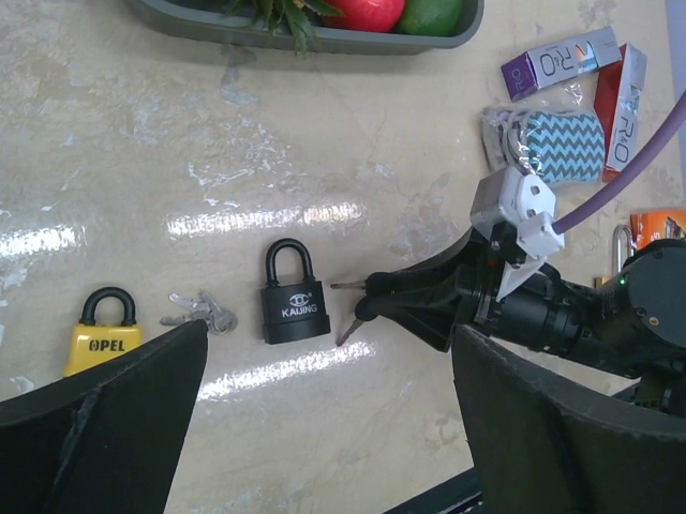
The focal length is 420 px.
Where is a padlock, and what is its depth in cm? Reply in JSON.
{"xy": [294, 310], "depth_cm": 35.2}
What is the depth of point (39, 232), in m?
0.293
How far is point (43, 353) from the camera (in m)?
0.292
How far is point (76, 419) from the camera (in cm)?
7.8
